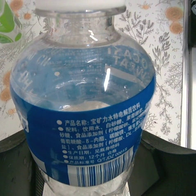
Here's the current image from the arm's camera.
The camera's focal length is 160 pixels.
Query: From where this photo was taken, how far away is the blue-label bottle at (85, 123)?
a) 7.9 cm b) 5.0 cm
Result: b
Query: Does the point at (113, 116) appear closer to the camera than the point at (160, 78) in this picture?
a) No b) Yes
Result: b
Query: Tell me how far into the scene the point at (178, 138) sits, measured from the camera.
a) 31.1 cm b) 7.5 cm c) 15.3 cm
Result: a
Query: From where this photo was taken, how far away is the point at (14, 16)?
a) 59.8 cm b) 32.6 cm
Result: b
